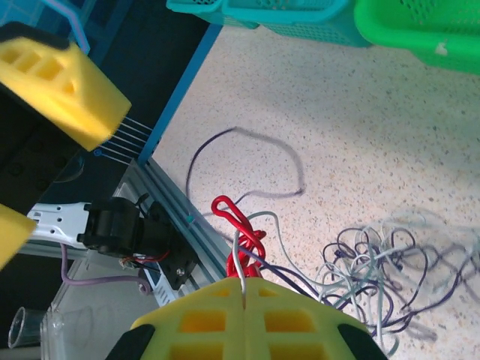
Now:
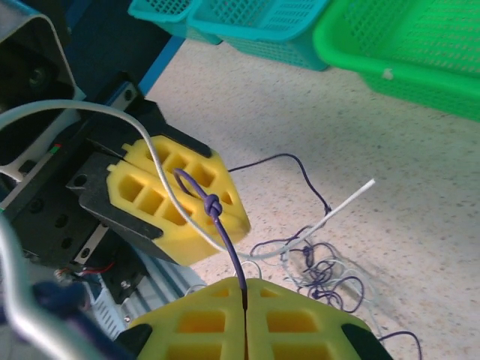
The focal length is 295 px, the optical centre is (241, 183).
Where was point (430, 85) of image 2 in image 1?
out of view
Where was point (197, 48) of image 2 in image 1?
[235, 34]
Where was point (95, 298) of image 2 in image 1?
[155, 283]
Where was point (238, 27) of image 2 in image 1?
[273, 11]
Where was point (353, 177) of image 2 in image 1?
[405, 163]
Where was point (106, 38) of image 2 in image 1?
[148, 35]
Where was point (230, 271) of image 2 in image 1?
[277, 261]
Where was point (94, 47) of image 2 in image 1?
[137, 46]
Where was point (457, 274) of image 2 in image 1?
out of view
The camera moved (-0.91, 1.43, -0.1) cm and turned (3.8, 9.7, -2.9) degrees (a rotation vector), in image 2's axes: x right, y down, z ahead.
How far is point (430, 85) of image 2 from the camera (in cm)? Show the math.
Same point in image 1: out of view, so can't triangulate
Estimated depth ≈ 22.6 cm
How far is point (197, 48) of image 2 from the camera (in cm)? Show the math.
Same point in image 1: (235, 34)
Lens distortion: small
Corrected for the turn = (235, 34) rotated by (-3.8, -9.7, 2.9) degrees = (192, 54)
Parallax in y = 54 − 48 = 6 px, too small to triangulate
Estimated depth ≈ 62.2 cm
